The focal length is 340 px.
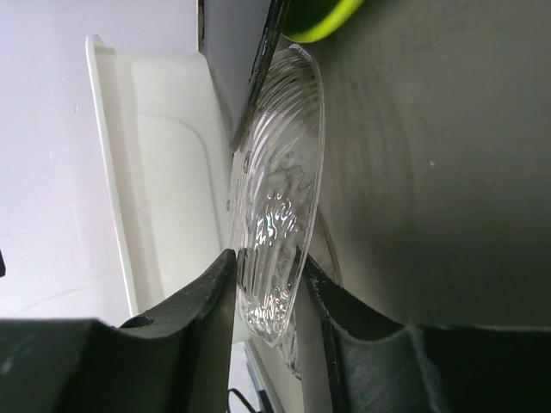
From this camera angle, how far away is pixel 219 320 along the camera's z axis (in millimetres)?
87

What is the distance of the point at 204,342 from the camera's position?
0.219 feet

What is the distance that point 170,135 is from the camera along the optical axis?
38.6 cm

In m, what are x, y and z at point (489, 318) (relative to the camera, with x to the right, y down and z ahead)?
(0.050, 0.026, 0.078)

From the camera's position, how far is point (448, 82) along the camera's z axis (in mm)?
79

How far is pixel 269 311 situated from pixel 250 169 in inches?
2.23

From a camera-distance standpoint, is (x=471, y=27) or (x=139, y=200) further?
(x=139, y=200)

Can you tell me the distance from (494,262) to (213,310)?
0.066 m

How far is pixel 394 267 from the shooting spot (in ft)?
0.373

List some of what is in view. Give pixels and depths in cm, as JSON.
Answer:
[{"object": "white plastic bin", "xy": [164, 172], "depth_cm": 38.3}]

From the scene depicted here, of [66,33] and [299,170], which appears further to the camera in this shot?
[66,33]

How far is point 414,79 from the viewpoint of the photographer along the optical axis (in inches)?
3.55

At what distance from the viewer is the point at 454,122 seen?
0.261ft

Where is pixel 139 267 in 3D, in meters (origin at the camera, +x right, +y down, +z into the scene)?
(-0.151, 0.065, 0.375)

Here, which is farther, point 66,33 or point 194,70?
point 66,33

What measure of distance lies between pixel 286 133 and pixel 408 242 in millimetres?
61

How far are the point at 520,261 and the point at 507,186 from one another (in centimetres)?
1.6

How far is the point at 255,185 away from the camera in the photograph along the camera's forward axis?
0.435 ft
